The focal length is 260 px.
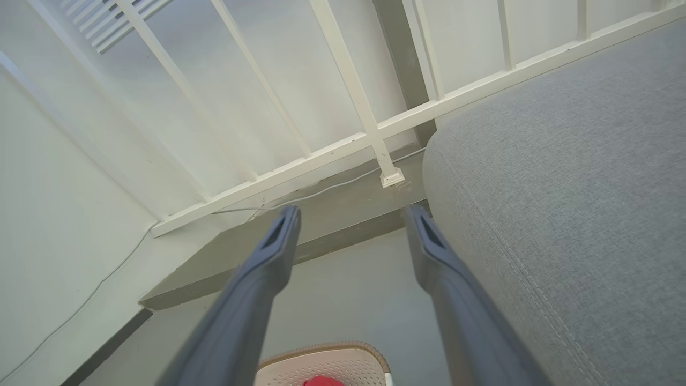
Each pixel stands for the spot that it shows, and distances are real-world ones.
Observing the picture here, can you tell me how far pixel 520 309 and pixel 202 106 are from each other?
0.77 meters

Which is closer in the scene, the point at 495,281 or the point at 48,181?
the point at 495,281

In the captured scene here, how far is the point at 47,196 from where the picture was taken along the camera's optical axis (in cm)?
70.8

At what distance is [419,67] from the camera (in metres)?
0.81

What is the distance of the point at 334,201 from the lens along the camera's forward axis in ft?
2.86

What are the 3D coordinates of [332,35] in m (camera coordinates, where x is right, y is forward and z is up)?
(-0.023, 0.597, 0.359)

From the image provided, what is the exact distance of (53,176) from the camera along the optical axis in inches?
27.97

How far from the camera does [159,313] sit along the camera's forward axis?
938mm

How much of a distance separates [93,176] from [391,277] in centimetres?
92.2

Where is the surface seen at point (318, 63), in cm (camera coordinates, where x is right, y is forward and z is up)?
(-7.7, 85.1, 41.9)

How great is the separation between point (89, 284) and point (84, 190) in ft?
1.02

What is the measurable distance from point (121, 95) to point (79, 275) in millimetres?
574

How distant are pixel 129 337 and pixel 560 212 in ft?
4.18

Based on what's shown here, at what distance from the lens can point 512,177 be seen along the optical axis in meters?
0.28

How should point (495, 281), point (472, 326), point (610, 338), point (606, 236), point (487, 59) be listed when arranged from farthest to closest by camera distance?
point (487, 59) → point (495, 281) → point (606, 236) → point (610, 338) → point (472, 326)

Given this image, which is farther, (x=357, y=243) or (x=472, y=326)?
(x=357, y=243)

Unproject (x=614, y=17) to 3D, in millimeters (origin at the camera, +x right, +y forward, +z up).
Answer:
(684, 608, 438)

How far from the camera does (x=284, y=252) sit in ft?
0.28

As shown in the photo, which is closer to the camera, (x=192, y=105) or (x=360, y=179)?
(x=192, y=105)

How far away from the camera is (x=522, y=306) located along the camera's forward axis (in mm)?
220

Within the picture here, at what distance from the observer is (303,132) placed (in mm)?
976

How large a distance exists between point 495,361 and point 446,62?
0.94m

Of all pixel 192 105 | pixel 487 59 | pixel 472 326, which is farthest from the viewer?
pixel 487 59
